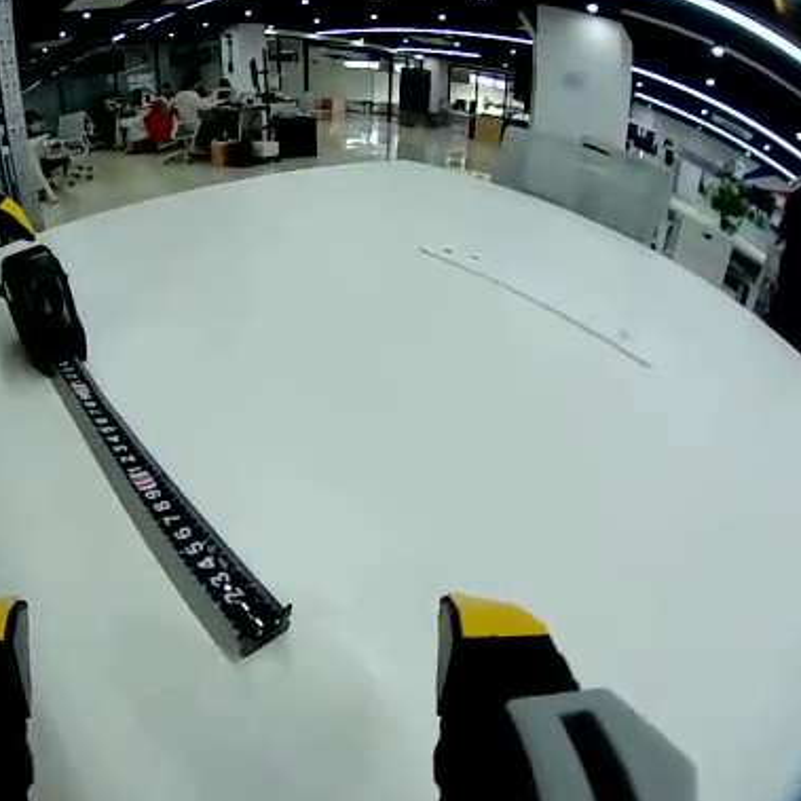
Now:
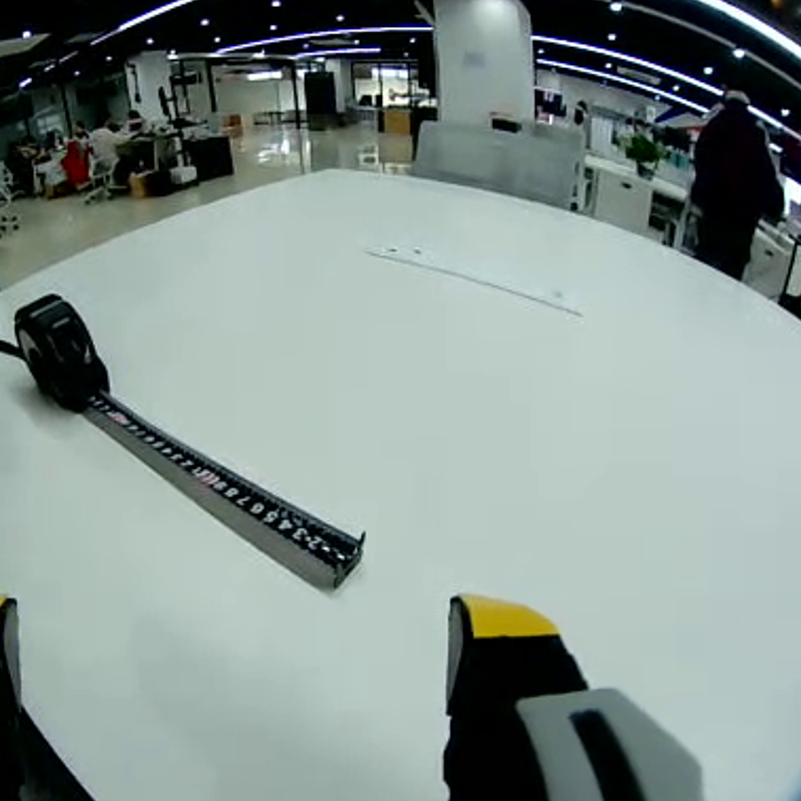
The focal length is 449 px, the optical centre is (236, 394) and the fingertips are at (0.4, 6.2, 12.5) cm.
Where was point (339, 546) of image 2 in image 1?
[260, 608]
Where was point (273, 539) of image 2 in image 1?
[188, 578]
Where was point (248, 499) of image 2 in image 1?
[177, 519]
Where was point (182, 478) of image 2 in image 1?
[117, 476]
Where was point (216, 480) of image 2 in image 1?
[151, 487]
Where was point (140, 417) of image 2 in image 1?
[102, 393]
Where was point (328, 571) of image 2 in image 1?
[235, 638]
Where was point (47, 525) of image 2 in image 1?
out of view
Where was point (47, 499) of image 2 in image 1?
out of view
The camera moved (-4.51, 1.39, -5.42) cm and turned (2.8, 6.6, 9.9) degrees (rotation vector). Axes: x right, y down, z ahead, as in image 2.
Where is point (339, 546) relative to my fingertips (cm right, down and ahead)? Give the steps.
Same point in image 1: (260, 608)
Lens distortion: large, but it has little effect on this depth
Corrected for the turn = (260, 608) rotated by (-2.8, -6.6, -9.9) degrees = (248, 631)
Parallax in x = 248 - 339 = -91 px
Pixels from centre = 248 - 236 = 12 px
Depth = (focal length * move right - pixels from centre * move ahead) / parallax = (449 * (-4.51) - 12 * (-5.42)) / (-91) = (-2024.99 - (-65.04)) / (-91) = -1959.95 / (-91) = 21.5 cm
Right of the camera: about 5.2 cm
Down from the camera: about 7.8 cm
Offset = (right, down, depth) - fingertips = (5.2, 7.8, 21.5) - (0.4, 6.2, 12.5) = (4.8, 1.6, 9.0) cm
Between the fingers? no
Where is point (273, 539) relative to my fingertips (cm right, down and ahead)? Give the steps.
Same point in image 1: (188, 578)
Lens distortion: small
Corrected for the turn = (188, 578) rotated by (-2.8, -6.6, -9.9) degrees = (169, 617)
Parallax in x = 169 - 273 = -104 px
Pixels from centre = 169 - 236 = -67 px
Depth = (focal length * move right - pixels from centre * move ahead) / parallax = (449 * (-4.51) - (-67) * (-5.42)) / (-104) = (-2024.99 - 363.14) / (-104) = -2388.13 / (-104) = 23.0 cm
Right of the camera: about 2.0 cm
Down from the camera: about 7.8 cm
Offset = (right, down, depth) - fingertips = (2.0, 7.8, 23.0) - (0.4, 6.2, 12.5) = (1.6, 1.6, 10.5) cm
Between the fingers? no
